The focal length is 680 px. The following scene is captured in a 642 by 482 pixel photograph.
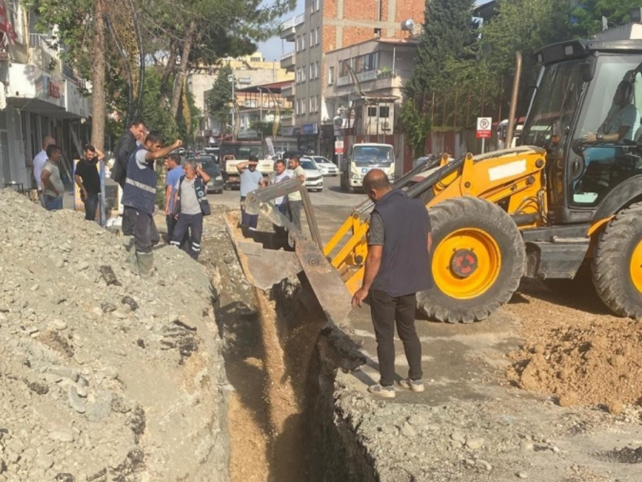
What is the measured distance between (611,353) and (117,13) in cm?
1000

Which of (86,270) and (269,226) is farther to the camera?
(269,226)

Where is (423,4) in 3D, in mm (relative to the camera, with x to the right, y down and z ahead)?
(8931, -20620, 59970)

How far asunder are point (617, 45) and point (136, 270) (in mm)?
5314

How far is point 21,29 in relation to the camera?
66.0 feet

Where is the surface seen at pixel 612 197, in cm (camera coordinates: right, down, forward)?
(284, -43, 680)

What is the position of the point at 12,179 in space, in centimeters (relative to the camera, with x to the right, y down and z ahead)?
(-992, -199, 2148)

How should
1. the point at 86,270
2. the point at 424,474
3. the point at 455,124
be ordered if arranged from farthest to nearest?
the point at 455,124
the point at 86,270
the point at 424,474

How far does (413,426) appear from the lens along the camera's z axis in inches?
169

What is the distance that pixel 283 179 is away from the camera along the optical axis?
11.3 meters

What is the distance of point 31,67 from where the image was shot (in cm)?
1730

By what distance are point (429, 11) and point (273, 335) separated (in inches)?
1545

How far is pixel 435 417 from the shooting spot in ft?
14.5

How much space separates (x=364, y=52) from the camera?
2002 inches

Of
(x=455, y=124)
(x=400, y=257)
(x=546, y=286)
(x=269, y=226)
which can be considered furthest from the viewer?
(x=455, y=124)

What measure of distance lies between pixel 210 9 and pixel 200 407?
17384 millimetres

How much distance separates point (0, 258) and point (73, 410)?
87.4 inches

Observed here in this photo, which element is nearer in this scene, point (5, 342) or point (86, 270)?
point (5, 342)

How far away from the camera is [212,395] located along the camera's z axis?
17.8 ft

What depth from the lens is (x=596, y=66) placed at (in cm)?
662

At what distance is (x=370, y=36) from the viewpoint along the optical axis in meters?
59.7

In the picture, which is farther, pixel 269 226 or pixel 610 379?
pixel 269 226

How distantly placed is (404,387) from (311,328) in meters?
2.15
